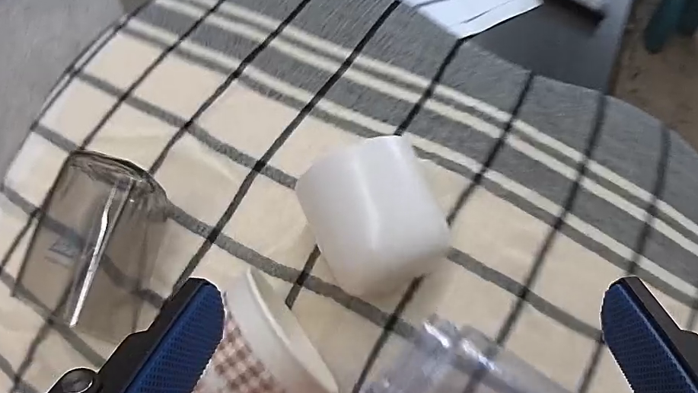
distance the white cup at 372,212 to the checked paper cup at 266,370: 3.5 inches.
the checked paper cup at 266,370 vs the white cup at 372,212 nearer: The checked paper cup.
